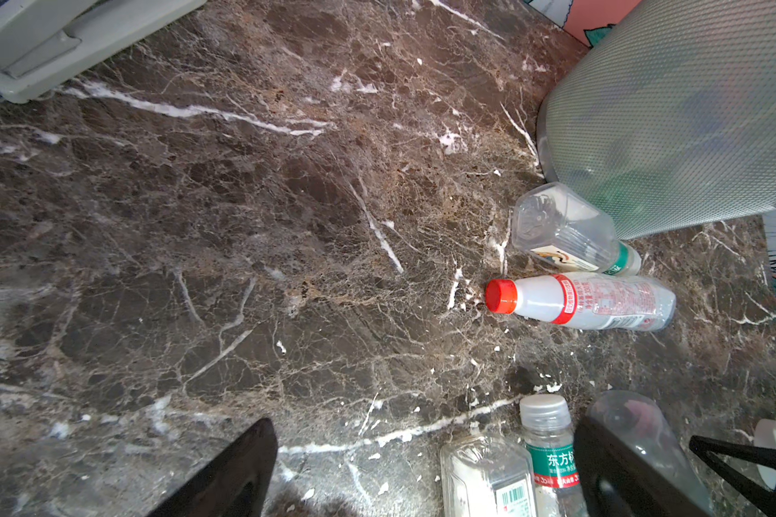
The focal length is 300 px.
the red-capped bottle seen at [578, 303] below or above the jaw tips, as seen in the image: above
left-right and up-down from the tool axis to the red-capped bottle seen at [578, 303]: 5.9 in right, 2.9 in down
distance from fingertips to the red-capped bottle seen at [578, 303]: 9.4 in
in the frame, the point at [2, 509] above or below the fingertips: below
